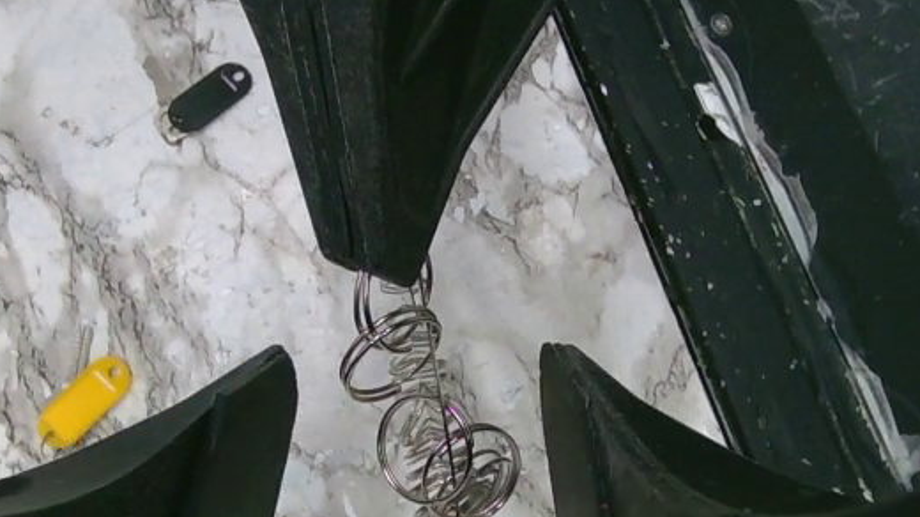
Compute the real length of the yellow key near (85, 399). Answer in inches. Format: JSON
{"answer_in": 2.0}
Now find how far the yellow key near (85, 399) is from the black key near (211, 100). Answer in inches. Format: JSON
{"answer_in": 6.3}
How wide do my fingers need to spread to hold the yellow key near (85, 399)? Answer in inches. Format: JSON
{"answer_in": 0.9}
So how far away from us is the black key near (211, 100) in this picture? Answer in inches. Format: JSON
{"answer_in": 14.2}
